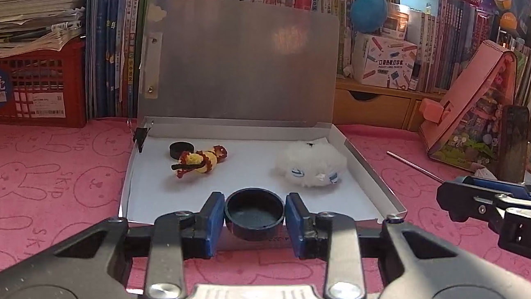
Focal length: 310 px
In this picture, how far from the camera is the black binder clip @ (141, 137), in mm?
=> 371 mm.
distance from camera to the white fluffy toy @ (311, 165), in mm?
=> 370 mm.
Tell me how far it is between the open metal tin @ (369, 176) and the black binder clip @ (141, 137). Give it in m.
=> 0.30 m.
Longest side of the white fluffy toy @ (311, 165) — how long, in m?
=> 0.09 m.
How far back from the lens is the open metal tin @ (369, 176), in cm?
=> 38 cm.
